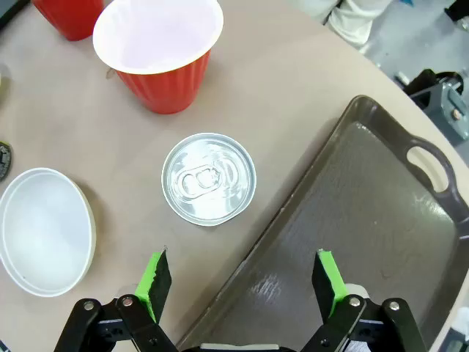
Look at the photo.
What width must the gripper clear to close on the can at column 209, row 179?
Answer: 50 millimeters
